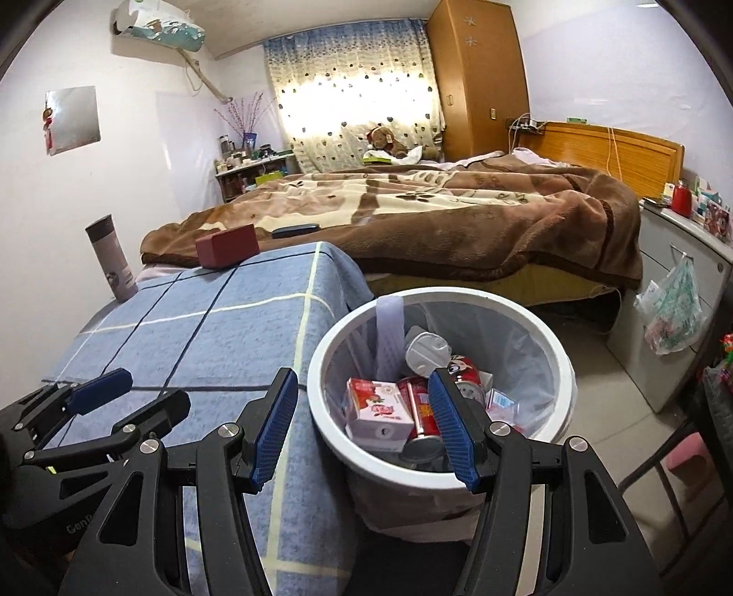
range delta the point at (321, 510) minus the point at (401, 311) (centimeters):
-14.4
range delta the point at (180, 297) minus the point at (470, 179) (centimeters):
-60.1
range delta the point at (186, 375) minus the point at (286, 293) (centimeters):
-11.4
